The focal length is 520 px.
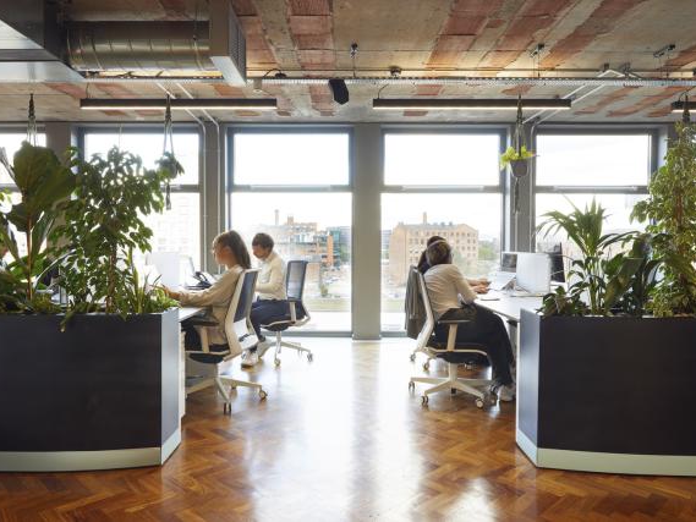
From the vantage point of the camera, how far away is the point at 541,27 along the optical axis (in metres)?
4.12

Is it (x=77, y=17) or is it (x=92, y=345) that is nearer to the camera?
(x=92, y=345)

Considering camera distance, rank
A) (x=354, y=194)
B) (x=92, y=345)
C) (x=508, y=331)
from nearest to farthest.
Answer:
1. (x=92, y=345)
2. (x=508, y=331)
3. (x=354, y=194)

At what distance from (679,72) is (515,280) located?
266 cm

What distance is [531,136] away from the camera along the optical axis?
698 centimetres

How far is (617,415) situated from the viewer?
271 centimetres

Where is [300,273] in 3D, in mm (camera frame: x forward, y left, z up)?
(5555, 511, -131)

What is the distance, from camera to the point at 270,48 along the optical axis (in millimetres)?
4498

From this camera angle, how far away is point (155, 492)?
8.21 ft

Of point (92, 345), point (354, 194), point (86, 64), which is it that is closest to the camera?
point (92, 345)

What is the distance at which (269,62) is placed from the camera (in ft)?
16.0

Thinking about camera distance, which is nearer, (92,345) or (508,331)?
(92,345)

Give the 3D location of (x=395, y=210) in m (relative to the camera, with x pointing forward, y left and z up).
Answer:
(7.10, -0.65, 0.68)

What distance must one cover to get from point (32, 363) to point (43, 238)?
684 millimetres

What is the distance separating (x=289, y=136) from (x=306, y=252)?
1.60m

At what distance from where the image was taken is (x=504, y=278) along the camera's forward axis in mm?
5463

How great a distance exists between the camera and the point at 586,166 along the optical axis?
7.04 meters

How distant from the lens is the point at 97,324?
2674mm

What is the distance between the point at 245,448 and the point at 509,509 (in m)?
1.52

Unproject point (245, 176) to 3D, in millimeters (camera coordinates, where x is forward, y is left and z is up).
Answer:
(7057, 1400, 1149)

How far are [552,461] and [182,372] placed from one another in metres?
2.32

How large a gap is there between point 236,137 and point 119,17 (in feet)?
10.2

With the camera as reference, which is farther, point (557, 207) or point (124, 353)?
point (557, 207)
